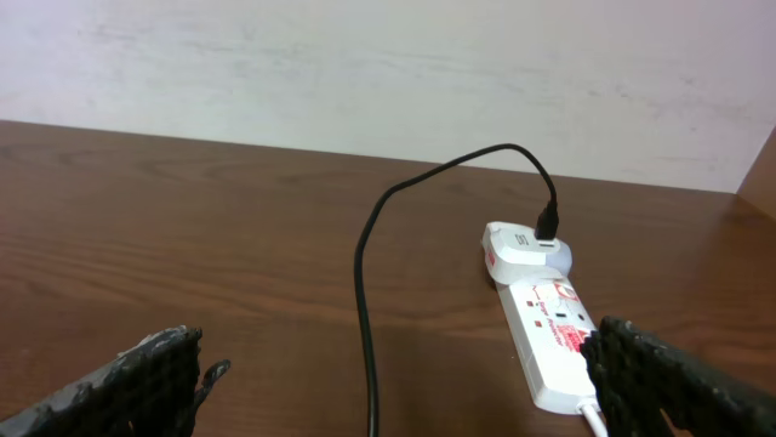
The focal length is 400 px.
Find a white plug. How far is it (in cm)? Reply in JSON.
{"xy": [529, 262], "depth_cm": 33.9}
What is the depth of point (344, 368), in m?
0.285
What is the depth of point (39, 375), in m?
0.260
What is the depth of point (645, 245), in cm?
46.3
